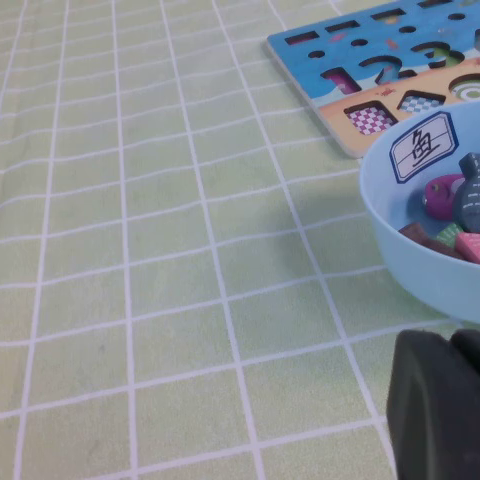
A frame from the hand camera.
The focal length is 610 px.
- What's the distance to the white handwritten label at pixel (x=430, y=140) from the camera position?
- 31.6 cm.
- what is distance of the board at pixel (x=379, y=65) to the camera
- 44.1 cm.
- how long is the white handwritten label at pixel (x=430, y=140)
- 3.7 cm.
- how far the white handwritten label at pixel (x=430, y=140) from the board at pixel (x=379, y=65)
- 14.7 cm.
